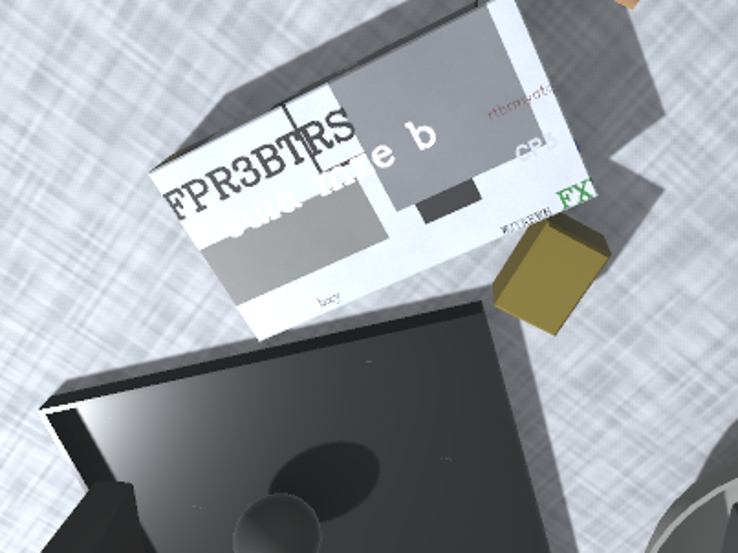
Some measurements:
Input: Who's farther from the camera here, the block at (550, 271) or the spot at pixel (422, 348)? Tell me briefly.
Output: Looks like the spot at pixel (422, 348).
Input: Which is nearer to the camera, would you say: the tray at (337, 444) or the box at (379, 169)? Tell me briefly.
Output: Should be the box.
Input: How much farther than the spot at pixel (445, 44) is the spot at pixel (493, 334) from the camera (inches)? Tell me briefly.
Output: About 3.1 in.
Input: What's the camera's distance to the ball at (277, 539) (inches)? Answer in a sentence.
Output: It's 14.4 in away.
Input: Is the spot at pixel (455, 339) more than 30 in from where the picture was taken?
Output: Nope.
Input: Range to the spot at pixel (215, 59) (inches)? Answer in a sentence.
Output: That's 12.3 in.
